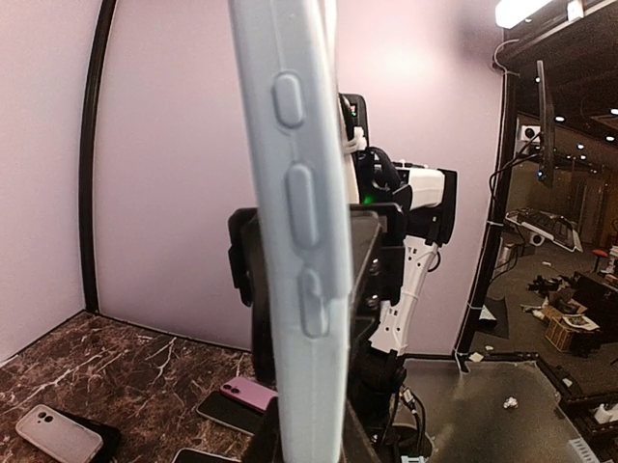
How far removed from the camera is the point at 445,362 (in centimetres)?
72.5

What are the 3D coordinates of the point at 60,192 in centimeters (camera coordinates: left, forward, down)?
(59.9, 67.2, -10.1)

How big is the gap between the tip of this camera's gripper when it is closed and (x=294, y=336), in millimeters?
60

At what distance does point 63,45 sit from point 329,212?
0.888 meters

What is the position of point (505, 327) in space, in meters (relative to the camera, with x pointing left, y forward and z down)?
(-1.825, 2.494, 0.842)

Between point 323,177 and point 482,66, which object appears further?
point 482,66

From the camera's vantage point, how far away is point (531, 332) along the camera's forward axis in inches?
94.87

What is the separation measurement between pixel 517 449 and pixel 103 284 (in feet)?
3.488

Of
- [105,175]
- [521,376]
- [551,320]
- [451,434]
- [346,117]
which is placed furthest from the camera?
[551,320]

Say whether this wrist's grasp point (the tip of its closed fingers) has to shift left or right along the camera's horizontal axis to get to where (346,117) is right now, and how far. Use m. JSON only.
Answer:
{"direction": "right", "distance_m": 0.029}

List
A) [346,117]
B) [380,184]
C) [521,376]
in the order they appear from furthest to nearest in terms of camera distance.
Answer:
1. [521,376]
2. [380,184]
3. [346,117]

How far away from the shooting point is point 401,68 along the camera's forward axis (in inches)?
24.56

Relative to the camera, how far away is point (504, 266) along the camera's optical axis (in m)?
0.679

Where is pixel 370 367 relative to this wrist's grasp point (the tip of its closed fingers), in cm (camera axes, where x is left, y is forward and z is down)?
(-11.1, 41.1, 16.4)

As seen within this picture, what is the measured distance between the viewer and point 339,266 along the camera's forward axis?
0.044 metres

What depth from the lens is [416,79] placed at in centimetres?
62.5

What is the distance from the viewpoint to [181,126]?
0.706m

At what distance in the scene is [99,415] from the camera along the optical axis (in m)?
0.436

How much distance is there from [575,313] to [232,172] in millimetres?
3358

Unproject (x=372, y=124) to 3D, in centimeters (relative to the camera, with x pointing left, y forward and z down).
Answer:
(-14.9, 66.0, -22.7)

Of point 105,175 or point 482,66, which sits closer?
point 482,66

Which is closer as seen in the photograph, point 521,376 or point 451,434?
point 451,434

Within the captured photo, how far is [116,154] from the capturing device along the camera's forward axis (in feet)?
2.428

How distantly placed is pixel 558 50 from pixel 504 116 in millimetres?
218

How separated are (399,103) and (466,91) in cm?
16.1

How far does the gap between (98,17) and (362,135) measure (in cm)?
86.5

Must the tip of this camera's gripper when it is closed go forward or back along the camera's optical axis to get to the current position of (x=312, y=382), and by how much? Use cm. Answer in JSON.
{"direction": "back", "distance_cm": 4.3}
